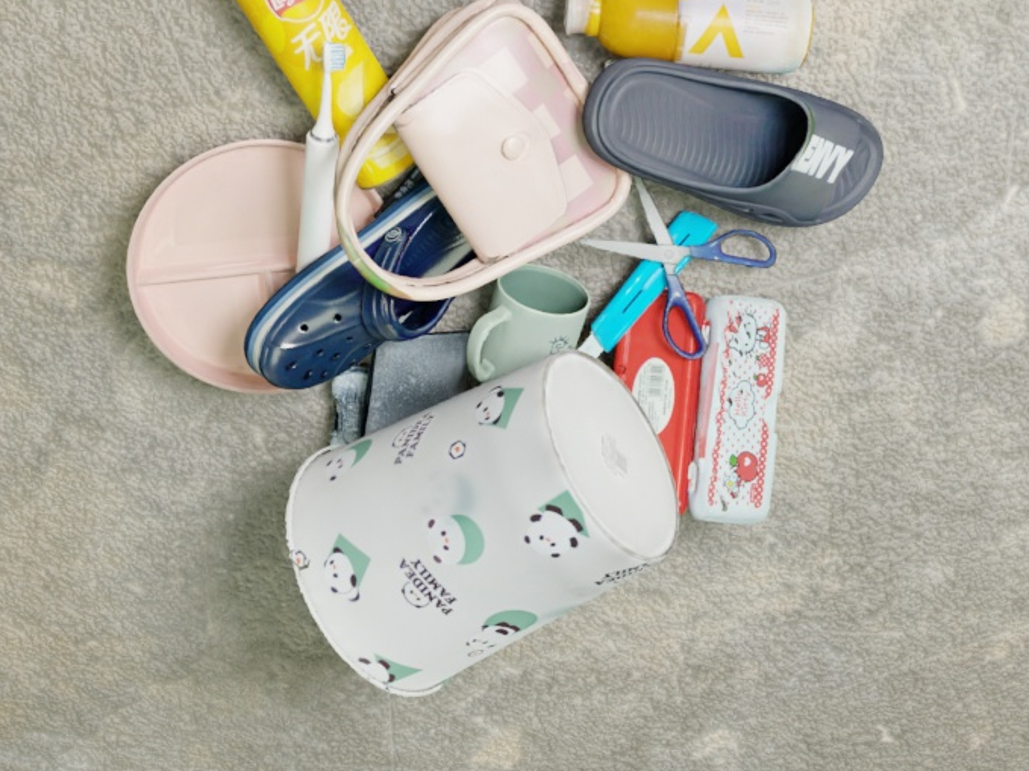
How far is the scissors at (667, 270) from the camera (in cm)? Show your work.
Edge pixels: (584, 244), (773, 244)
Real size parallel to the image plane ≈ 16.0 cm
Size in the image = 773 - 584 = 189 px
Focal length ≈ 1390 px
Distance = focal length × real size / size in the image = 1390 × 16.0 / 189 = 117.7 cm
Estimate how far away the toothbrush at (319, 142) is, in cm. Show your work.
Edge pixels: (330, 42), (314, 260)
Real size parallel to the image plane ≈ 17.4 cm
Size in the image = √((330 - 314)² + (260 - 42)²) = 219 px
Distance = focal length × real size / size in the image = 1390 × 17.4 / 219 = 110.4 cm
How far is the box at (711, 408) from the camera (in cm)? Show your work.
Edge pixels: (693, 294), (694, 519)
Real size parallel to the image plane ≈ 19.7 cm
Size in the image = √((694 - 693)² + (519 - 294)²) = 225 px
Distance = focal length × real size / size in the image = 1390 × 19.7 / 225 = 121.7 cm
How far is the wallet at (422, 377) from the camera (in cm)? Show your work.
Edge pixels: (364, 434), (467, 334)
Real size parallel to the image plane ≈ 13.0 cm
Size in the image = √((467 - 364)² + (434 - 334)²) = 144 px
Distance = focal length × real size / size in the image = 1390 × 13.0 / 144 = 125.5 cm
